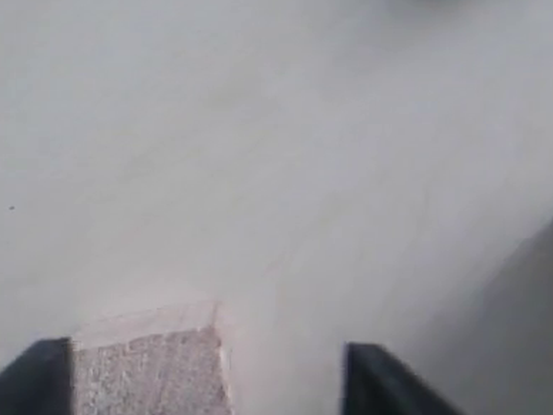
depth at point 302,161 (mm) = 241
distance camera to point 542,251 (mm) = 247
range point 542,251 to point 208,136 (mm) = 119
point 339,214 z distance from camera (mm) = 242
